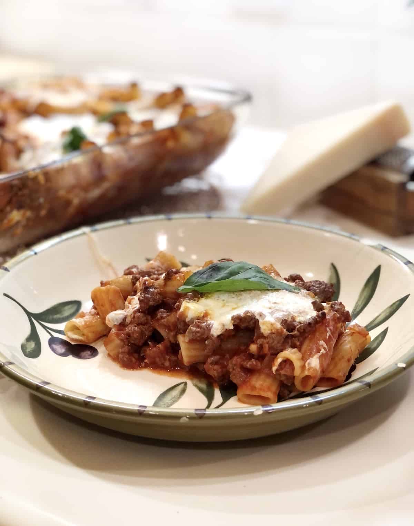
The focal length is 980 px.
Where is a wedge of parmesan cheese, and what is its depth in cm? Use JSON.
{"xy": [325, 155], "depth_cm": 78.6}
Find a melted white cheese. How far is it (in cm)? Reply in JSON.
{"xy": [252, 303], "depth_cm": 50.3}
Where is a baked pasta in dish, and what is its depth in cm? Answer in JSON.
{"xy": [225, 325], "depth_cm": 49.6}
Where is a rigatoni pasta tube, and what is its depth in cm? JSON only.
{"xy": [317, 352], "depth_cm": 48.5}
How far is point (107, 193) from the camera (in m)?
0.74
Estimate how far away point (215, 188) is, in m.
0.89
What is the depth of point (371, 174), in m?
0.78
